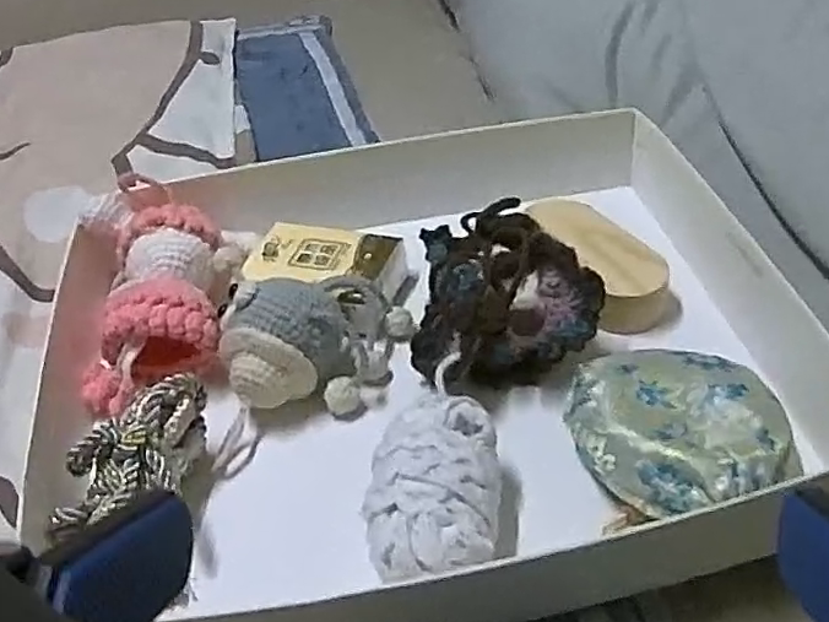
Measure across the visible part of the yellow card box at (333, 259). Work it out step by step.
Physical size ≈ 7.6 cm
Edge pixels: (257, 249), (408, 269)
Apparent size = sqrt((408 - 257)^2 + (269 - 249)^2) = 152 px
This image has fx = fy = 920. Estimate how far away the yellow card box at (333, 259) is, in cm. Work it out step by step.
Distance from the camera = focal length * physical size / apparent size = 920 * 7.6 / 152 = 46.0 cm
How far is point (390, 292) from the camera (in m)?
0.436
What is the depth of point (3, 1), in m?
0.833
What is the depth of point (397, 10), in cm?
82.7
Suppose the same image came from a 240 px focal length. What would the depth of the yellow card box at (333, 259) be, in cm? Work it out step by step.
Distance from the camera = focal length * physical size / apparent size = 240 * 7.6 / 152 = 12.0 cm
